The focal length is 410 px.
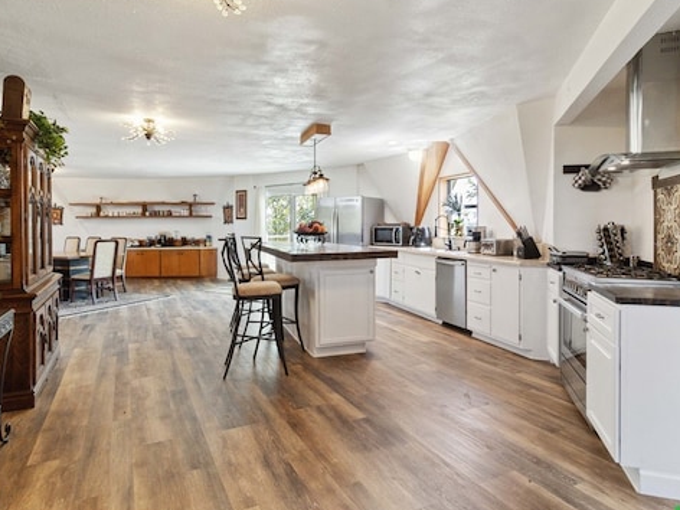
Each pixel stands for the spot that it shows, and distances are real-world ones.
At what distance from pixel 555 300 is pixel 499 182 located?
162cm

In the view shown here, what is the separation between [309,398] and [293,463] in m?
0.81

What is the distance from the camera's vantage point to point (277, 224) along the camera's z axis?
8981mm

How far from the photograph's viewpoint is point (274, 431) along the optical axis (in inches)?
98.3

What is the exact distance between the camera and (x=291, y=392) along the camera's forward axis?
10.1 ft

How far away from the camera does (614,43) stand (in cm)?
217

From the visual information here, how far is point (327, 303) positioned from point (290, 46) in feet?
7.27

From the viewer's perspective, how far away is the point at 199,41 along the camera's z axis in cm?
246

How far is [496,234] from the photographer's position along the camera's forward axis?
5.09 m

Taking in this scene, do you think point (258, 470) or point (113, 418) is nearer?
point (258, 470)

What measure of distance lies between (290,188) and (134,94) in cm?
520

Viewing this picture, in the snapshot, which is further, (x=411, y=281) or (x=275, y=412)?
(x=411, y=281)

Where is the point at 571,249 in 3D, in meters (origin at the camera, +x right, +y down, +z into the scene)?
(2.09, -0.05, 3.73)

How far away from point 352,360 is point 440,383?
864 mm

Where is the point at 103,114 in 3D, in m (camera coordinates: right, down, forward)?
(-2.42, -1.43, 4.02)

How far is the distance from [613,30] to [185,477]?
3222 millimetres

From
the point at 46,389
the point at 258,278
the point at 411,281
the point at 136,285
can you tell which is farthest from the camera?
the point at 136,285

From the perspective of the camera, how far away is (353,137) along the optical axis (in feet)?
16.8

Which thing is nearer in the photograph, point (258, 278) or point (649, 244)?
point (649, 244)

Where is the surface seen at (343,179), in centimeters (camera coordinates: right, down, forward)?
(6, -146, 774)

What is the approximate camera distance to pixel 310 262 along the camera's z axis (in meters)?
3.87

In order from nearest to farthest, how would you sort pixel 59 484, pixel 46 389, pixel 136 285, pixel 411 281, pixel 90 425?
pixel 59 484 < pixel 90 425 < pixel 46 389 < pixel 411 281 < pixel 136 285

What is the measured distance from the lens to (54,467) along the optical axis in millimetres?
2128
